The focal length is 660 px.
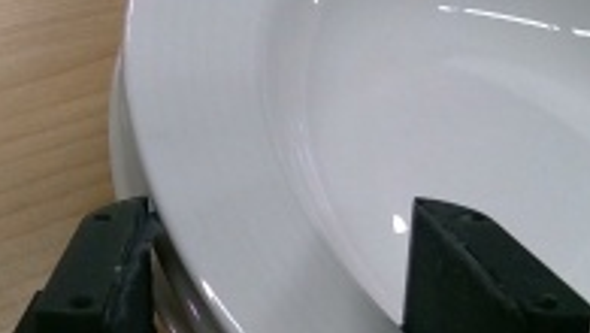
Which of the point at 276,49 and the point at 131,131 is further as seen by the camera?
the point at 276,49

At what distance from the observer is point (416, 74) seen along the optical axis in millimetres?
192

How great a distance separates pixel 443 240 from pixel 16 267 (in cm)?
9.6

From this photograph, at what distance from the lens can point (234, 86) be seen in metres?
0.116

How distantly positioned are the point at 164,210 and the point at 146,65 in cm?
2.7

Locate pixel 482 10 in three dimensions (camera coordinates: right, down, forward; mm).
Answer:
(55, -46, 205)

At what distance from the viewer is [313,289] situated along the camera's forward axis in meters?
0.095

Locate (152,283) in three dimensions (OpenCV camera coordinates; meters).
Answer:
(-0.020, 0.016, 0.089)

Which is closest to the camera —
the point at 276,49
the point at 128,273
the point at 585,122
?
the point at 128,273

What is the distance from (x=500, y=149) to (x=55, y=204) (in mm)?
122

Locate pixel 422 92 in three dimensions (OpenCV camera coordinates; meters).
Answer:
(0.035, -0.020, 0.190)

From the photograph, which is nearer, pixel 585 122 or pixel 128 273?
pixel 128 273

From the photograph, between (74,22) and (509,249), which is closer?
(509,249)

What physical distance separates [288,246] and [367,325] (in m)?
0.016

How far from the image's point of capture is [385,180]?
0.169 metres

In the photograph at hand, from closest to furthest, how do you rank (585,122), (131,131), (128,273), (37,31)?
(128,273) < (131,131) < (37,31) < (585,122)

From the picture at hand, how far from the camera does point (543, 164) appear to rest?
19.6 centimetres

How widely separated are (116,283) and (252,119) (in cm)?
4.6

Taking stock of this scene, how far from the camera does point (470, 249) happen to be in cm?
8.2

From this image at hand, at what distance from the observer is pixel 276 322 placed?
0.089 meters

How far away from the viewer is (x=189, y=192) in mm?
95

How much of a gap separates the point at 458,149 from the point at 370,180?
0.107 feet

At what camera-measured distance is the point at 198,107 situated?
105mm
